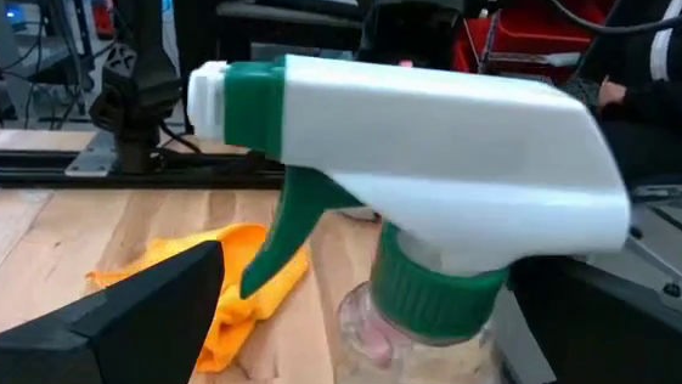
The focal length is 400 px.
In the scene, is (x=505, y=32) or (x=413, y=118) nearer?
(x=413, y=118)

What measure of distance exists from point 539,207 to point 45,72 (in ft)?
10.066

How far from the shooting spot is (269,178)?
0.570 meters

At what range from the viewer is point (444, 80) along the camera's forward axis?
3.11 inches

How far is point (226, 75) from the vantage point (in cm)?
7.8

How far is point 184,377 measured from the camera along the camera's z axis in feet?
0.278

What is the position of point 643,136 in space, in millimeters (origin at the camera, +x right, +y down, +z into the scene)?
(877, -160, 1139)

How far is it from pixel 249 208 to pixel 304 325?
0.678 ft

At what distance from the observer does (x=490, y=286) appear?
9.1 cm

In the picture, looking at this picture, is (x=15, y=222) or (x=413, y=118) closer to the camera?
(x=413, y=118)

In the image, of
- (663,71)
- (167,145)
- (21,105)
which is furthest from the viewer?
(21,105)

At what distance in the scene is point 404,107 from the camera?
0.077m

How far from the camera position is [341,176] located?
0.266 feet

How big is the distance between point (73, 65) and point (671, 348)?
320.3 centimetres

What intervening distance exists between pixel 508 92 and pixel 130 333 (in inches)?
3.21

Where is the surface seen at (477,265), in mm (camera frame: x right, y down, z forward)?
(30, 16, 88)

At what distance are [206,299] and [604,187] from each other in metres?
0.092

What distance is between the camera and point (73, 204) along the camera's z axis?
48.4cm

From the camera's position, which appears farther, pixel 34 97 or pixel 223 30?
pixel 34 97

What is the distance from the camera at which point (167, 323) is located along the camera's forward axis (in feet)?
0.250

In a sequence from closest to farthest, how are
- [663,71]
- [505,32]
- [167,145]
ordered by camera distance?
[167,145]
[663,71]
[505,32]

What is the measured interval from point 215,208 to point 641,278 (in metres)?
1.710

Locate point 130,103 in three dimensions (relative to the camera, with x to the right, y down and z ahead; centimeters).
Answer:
(-25.0, -10.5, 46.2)
